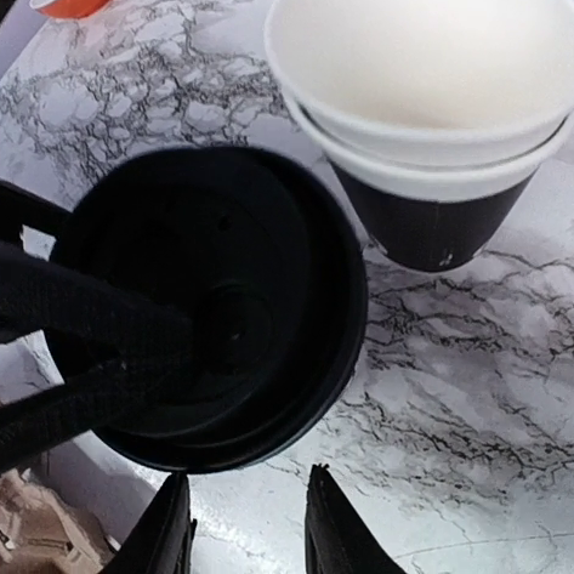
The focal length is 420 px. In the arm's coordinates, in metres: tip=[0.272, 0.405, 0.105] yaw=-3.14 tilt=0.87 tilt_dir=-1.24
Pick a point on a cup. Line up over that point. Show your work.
Cup: at (430, 216)
Where the gripper would land: (323, 459)
Error right in the picture ≈ 0.053 m
Error up in the picture ≈ 0.073 m
Picture right, in the arm's axes = (cos(yaw), sin(yaw)) = (cos(-3.14), sin(-3.14)) = (-1.000, -0.002)
Picture up, in the arm's axes = (-sin(yaw), cos(yaw)) = (0.002, -1.000)
Move = error right × picture right + error up × picture up = 0.053 × (-1.000, -0.002) + 0.073 × (0.002, -1.000) = (-0.053, -0.073) m
New position = tip + move = (0.272, 0.405) + (-0.053, -0.073) = (0.219, 0.332) m
Distance to move = √((-0.053)² + (-0.073)²) = 0.090 m
Lined up already (within 0.02 m)? 0.090 ≥ 0.02, so no
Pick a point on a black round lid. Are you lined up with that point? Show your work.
Black round lid: at (227, 234)
Where the gripper would land: (323, 459)
Error right in the picture ≈ 0.004 m
Error up in the picture ≈ 0.058 m
Picture right, in the arm's axes = (cos(yaw), sin(yaw)) = (cos(-3.14), sin(-3.14)) = (-1.000, -0.002)
Picture up, in the arm's axes = (-sin(yaw), cos(yaw)) = (0.002, -1.000)
Move = error right × picture right + error up × picture up = 0.004 × (-1.000, -0.002) + 0.058 × (0.002, -1.000) = (-0.004, -0.058) m
New position = tip + move = (0.272, 0.405) + (-0.004, -0.058) = (0.268, 0.347) m
Distance to move = √((-0.004)² + (-0.058)²) = 0.058 m
Lined up (within 0.02 m)? 0.058 ≥ 0.02, so no
